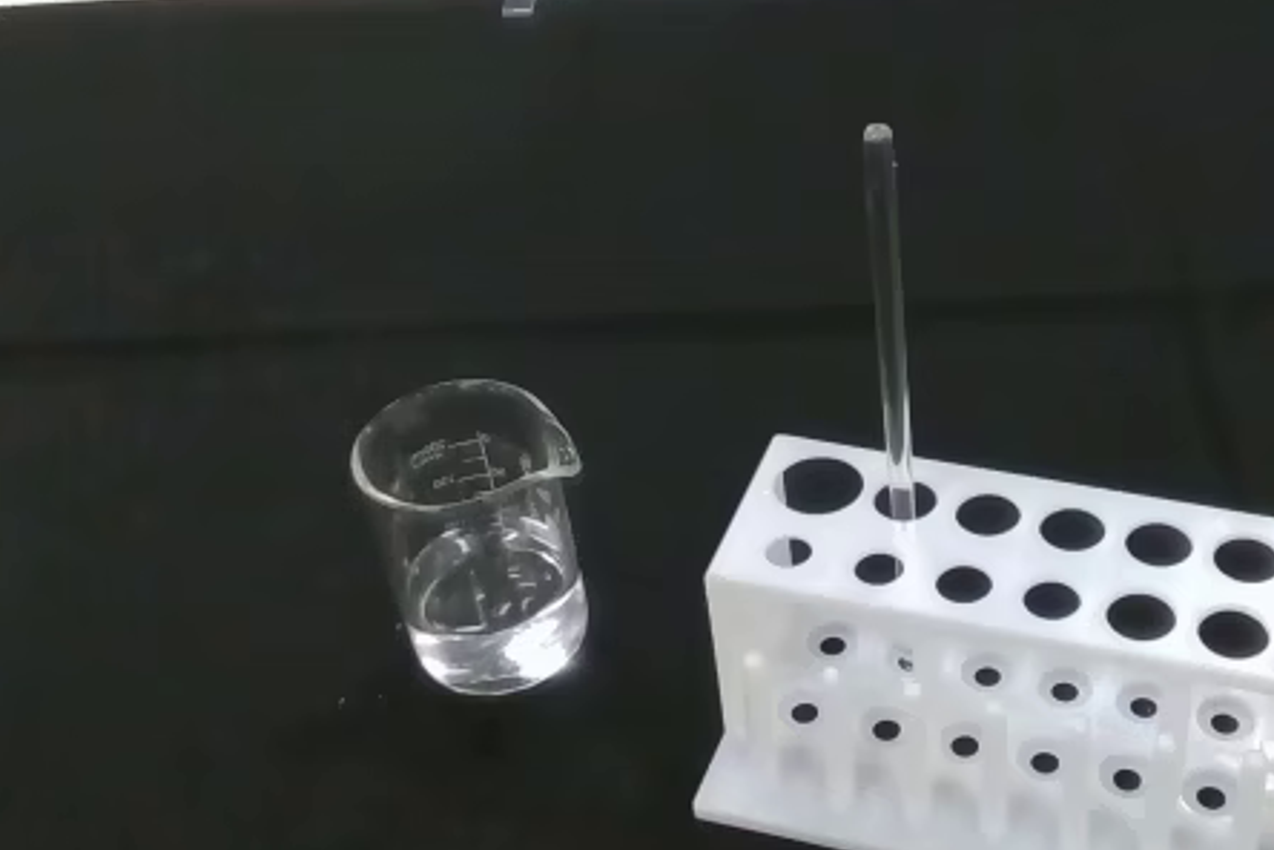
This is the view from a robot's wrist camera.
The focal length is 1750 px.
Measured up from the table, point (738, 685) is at 3.5 cm.
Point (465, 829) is 0.0 cm above the table.
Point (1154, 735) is 5.2 cm above the table.
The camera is 50.0 cm above the table.
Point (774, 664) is 4.6 cm above the table.
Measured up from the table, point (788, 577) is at 8.7 cm.
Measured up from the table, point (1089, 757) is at 3.8 cm.
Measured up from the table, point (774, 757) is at 2.0 cm.
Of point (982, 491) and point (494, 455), point (982, 491) is higher.
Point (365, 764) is 0.0 cm above the table.
